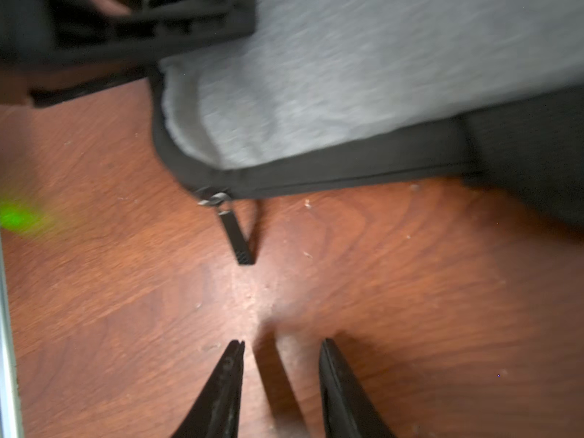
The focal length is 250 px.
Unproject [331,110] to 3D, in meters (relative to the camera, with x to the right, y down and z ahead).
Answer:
(0.015, -0.039, 0.095)

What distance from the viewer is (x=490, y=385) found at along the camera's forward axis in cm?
8.1

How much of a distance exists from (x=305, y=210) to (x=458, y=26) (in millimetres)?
78

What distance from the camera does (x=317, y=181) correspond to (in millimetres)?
98

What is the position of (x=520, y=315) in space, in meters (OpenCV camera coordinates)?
(0.075, 0.029, 0.081)

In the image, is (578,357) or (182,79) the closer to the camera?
(578,357)

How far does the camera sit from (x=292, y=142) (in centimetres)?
10.0

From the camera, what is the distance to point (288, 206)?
10.5cm

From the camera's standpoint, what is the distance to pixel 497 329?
0.08 m

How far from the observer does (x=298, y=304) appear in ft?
0.33

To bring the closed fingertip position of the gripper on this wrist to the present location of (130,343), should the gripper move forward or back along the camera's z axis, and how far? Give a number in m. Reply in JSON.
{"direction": "forward", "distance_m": 0.029}

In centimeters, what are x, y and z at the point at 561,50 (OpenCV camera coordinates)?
(8.2, -4.7, 7.5)

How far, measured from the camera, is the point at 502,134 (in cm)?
8.0

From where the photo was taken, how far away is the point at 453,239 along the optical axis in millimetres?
88

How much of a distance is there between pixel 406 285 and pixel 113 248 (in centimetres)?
14.8

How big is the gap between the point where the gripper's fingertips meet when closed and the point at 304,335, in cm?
0.9

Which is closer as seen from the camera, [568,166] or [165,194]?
[568,166]

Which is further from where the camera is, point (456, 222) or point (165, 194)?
point (165, 194)

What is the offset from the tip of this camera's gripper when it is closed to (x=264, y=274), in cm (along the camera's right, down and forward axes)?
(-1.1, -2.8, 1.1)

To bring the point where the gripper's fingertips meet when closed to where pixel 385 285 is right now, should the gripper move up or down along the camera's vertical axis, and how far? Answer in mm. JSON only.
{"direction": "up", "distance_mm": 27}

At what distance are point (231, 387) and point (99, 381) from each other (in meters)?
0.10

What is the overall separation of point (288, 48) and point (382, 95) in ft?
0.14

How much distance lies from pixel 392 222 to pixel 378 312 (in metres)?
0.03

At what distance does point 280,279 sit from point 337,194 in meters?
0.04

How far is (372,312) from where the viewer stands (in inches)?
3.66
